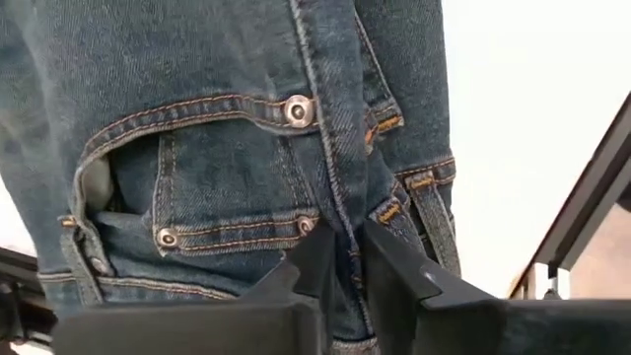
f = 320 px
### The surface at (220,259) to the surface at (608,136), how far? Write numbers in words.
eighteen centimetres

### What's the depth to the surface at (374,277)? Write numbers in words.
nine centimetres

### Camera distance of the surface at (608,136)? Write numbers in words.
fifteen centimetres

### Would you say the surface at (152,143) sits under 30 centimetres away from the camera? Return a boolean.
true

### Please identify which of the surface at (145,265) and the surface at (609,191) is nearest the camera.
the surface at (145,265)

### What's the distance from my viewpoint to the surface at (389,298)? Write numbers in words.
eight centimetres

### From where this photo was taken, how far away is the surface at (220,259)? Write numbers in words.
twelve centimetres

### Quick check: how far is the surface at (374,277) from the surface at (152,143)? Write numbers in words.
nine centimetres

